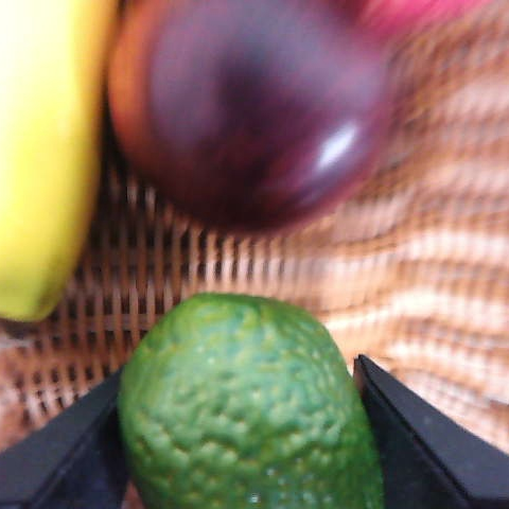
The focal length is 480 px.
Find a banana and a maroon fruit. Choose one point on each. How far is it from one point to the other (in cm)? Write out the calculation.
Banana: at (5, 138), depth ≈ 10.5 cm
Maroon fruit: at (244, 105), depth ≈ 9.8 cm
Offset across the image ≈ 5.2 cm
Depth offset = 10.5 - 9.8 = 0.7 cm
Total distance = sqrt(offset across the image^2 + depth offset^2) = sqrt(5.2^2 + 0.7^2) = 5.2 cm
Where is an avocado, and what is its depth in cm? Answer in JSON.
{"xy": [244, 418], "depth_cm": 7.7}
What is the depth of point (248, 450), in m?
0.076
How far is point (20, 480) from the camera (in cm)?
7.2
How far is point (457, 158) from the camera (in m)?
0.148
